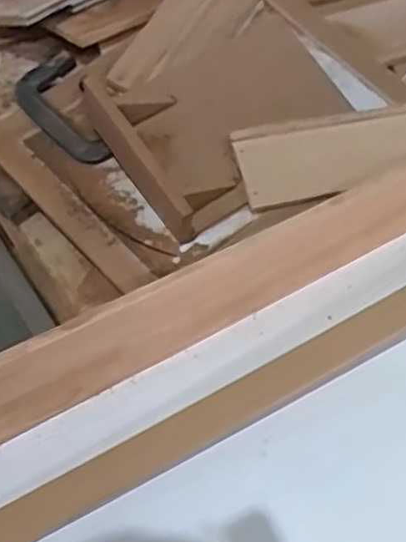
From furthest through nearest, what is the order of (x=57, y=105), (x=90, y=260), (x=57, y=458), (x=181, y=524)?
(x=57, y=105)
(x=90, y=260)
(x=57, y=458)
(x=181, y=524)

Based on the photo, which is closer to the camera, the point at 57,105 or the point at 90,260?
the point at 90,260

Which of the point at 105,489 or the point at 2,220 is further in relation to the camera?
the point at 2,220

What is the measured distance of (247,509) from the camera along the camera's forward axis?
0.649 metres

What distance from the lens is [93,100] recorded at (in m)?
0.957

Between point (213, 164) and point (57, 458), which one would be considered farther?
point (213, 164)

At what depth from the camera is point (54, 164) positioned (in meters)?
0.926

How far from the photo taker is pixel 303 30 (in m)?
1.083

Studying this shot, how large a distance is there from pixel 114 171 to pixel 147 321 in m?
0.319

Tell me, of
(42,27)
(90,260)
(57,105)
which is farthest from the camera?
(42,27)

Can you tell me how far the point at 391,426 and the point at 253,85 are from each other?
0.540m

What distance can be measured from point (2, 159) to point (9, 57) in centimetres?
28.0

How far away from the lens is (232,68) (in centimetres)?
100.3

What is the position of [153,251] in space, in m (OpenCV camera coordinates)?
(-0.064, -0.021, 0.838)

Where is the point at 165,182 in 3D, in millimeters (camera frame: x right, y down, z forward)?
(-53, -122, 933)

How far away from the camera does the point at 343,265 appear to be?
0.856 meters

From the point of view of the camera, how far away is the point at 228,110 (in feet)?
3.081

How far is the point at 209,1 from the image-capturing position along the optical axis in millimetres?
1097

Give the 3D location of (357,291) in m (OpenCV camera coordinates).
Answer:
(0.207, 0.030, 0.839)

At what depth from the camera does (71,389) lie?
27.48 inches

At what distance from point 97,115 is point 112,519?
0.586 metres

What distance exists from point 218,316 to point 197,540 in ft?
0.856

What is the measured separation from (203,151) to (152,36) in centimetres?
25.5
